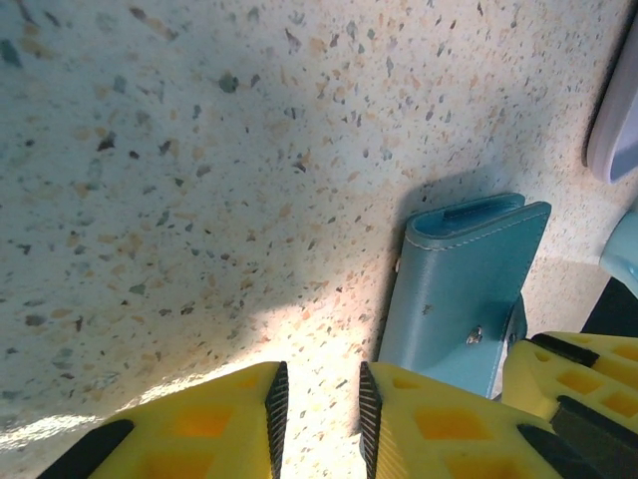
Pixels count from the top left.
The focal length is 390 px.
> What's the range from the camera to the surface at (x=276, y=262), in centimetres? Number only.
9.5
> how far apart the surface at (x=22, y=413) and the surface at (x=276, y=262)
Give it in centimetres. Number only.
5.6
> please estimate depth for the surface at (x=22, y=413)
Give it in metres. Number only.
0.069
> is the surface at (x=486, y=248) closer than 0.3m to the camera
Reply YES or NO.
YES
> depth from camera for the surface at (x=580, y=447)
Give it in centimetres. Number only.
10.0
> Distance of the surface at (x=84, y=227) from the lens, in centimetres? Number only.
6.3
